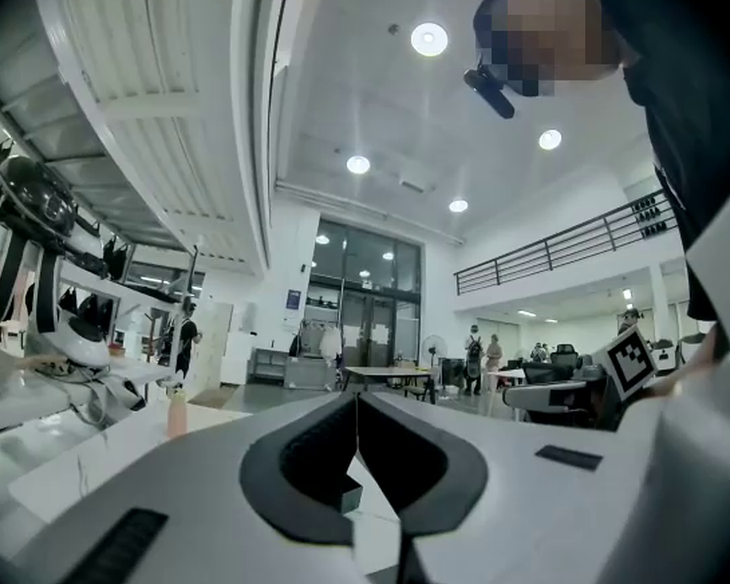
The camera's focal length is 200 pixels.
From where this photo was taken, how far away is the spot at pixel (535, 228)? Close to 4.18 m.
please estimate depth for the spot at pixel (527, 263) 4.35 m from the camera.
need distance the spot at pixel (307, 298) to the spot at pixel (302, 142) My estimate is 3.69 m.
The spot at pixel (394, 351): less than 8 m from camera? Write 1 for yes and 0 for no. 1
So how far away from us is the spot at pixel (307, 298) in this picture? The camera is 4.96 m from the spot at pixel (307, 298).
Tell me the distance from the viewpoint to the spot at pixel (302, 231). That's 5.09 m.
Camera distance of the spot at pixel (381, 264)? Close to 6.21 m.
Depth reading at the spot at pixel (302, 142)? Somewhere near 3.78 m.
